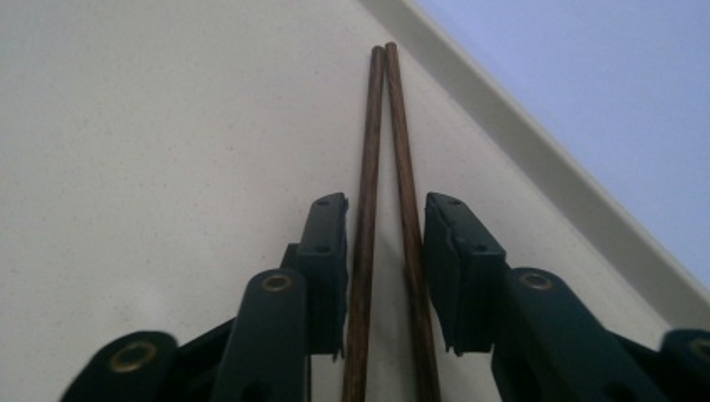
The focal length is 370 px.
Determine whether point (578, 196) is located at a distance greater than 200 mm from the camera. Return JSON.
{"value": false}
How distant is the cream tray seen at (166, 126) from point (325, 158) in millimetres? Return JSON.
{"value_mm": 57}
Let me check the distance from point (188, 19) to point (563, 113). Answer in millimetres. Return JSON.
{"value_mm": 145}
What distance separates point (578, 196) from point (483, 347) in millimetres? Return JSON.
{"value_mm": 63}
